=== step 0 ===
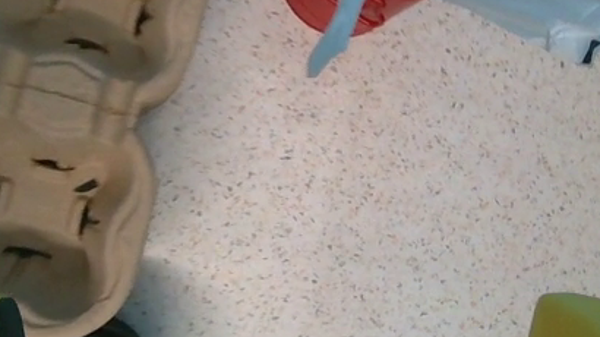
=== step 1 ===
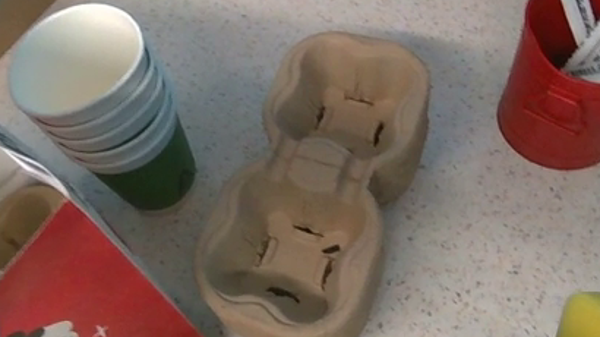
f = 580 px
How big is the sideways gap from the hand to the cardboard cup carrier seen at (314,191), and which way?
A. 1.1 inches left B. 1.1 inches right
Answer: B.
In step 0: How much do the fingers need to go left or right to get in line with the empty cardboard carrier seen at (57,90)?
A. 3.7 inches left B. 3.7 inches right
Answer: A.
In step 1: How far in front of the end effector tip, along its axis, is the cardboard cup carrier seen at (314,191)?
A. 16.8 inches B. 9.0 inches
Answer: B.
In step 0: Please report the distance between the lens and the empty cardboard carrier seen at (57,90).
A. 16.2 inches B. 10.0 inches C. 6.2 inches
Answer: B.
